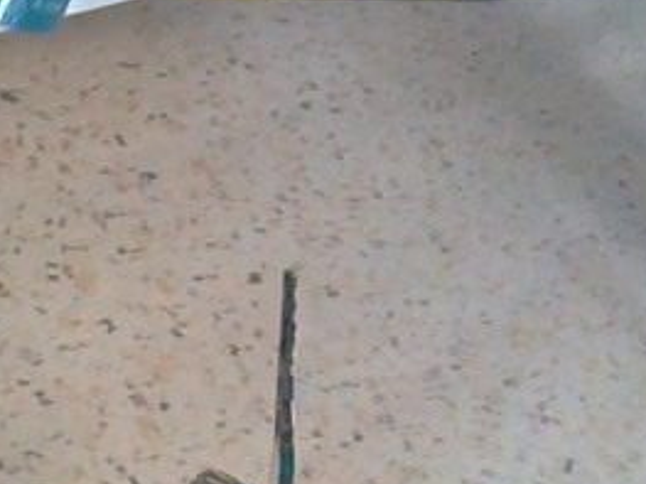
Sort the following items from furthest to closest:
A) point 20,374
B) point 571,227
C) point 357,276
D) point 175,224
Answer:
point 571,227, point 357,276, point 175,224, point 20,374

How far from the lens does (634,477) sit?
29.7 cm

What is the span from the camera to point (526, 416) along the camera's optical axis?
28.0 centimetres

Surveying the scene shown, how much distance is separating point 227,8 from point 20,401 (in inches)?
5.90

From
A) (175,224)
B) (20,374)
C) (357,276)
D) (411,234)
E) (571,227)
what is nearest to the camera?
(20,374)

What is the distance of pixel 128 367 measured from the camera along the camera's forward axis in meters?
0.206

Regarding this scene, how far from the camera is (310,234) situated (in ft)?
0.863

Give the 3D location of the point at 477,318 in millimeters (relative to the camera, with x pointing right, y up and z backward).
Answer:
(46, -23, -289)

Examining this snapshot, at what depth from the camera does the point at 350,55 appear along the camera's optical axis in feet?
1.044

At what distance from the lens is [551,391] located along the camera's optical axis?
0.964 ft

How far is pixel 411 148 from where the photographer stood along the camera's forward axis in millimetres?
314

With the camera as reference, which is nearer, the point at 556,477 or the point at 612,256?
the point at 556,477

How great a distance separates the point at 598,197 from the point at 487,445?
14.4cm

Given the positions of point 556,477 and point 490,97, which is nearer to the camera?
point 556,477

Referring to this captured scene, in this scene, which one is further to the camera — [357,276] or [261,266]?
[357,276]

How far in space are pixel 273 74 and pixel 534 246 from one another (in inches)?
4.24

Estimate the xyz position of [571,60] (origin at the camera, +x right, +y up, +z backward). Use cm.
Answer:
(10.7, 7.9, -42.2)

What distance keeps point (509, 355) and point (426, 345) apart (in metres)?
0.035

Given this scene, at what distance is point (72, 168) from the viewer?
0.224 meters

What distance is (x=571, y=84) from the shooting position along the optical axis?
40.9cm

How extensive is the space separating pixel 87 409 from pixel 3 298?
0.029 meters

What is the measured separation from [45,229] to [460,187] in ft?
0.503

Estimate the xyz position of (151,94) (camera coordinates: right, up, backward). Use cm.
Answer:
(-4.6, 3.9, -25.2)
